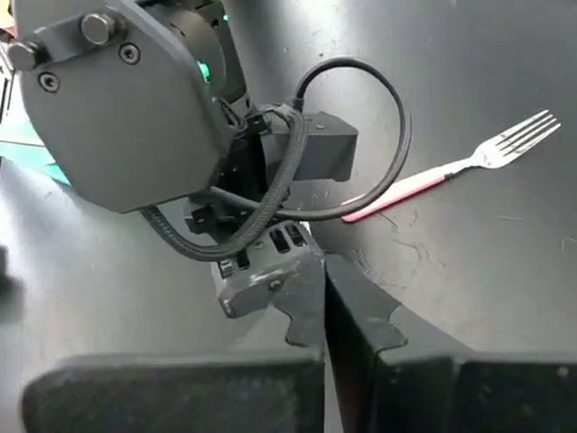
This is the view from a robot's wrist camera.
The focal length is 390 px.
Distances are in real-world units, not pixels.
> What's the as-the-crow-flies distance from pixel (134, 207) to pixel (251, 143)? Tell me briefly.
3.5in or so.
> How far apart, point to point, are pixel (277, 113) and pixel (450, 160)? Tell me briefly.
About 7.9in, straight-line.
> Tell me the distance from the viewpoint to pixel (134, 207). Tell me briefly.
Estimated at 5.8in.
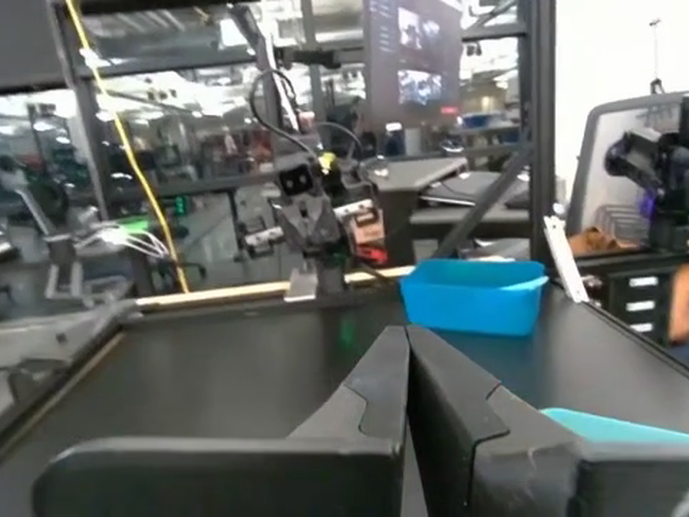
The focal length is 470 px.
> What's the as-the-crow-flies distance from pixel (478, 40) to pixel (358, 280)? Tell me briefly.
116.0in or so.
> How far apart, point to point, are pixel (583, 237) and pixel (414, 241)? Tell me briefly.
About 23.6in, straight-line.
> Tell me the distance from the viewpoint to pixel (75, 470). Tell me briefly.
Estimated at 1.4in.
